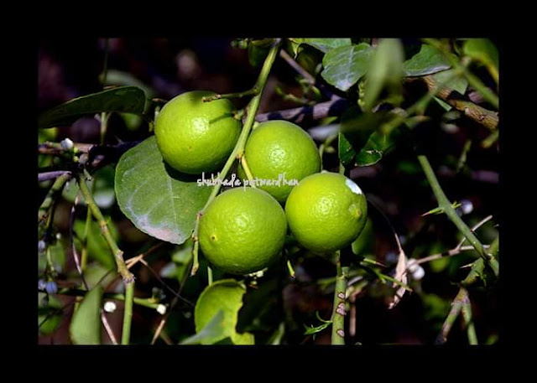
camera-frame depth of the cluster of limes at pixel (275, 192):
54 cm
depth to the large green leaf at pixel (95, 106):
56 cm
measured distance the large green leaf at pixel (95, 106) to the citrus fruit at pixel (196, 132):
7 cm
